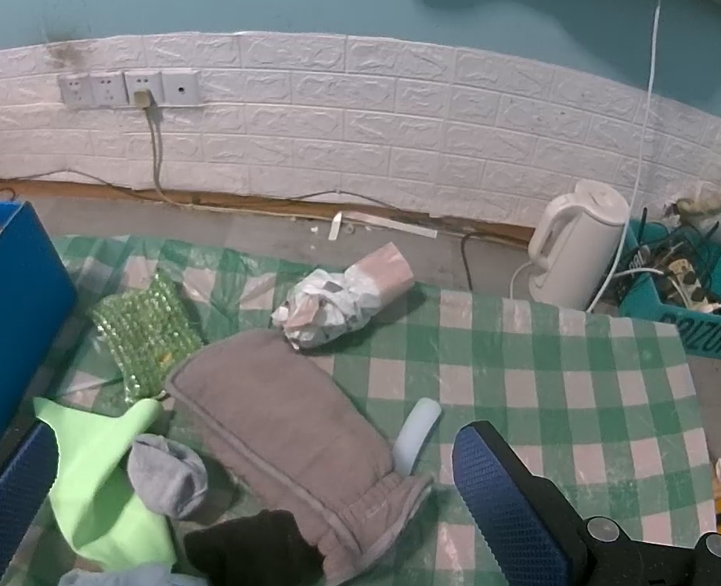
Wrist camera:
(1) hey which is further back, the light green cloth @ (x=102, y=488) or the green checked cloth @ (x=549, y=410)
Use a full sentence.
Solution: Of the light green cloth @ (x=102, y=488) and the green checked cloth @ (x=549, y=410), the camera is farther from the green checked cloth.
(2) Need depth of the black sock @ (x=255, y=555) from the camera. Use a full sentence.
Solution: The black sock @ (x=255, y=555) lies at roughly 249 millimeters from the camera.
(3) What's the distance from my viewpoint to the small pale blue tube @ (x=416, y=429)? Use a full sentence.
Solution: The small pale blue tube @ (x=416, y=429) lies at roughly 354 millimeters from the camera.
